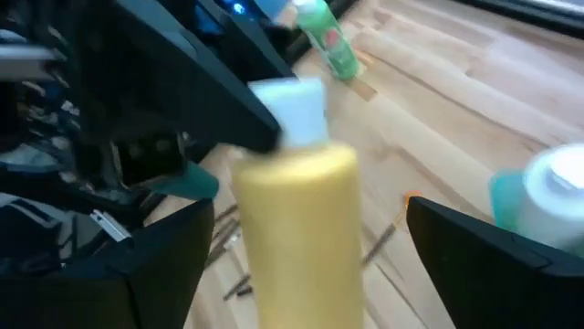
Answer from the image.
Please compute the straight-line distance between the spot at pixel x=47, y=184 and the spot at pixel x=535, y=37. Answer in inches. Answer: 31.0 in
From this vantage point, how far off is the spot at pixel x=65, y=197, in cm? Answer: 55.0 cm
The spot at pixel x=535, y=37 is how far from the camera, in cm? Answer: 37.8 cm
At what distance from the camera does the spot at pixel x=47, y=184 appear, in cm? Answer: 52.3 cm
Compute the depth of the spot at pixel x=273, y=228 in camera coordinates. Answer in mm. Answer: 102 mm
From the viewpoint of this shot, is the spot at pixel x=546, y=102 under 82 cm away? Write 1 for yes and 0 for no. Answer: 1
